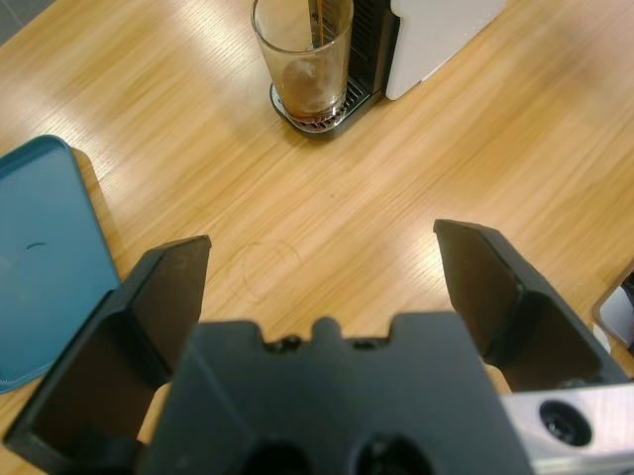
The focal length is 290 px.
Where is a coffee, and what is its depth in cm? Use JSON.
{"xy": [310, 86], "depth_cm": 22.7}
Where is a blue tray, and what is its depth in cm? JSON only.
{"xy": [45, 253], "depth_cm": 29.0}
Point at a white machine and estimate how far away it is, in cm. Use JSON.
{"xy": [437, 36], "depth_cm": 25.2}
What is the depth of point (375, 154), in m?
0.29
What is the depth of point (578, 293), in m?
0.26
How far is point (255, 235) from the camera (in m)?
0.28
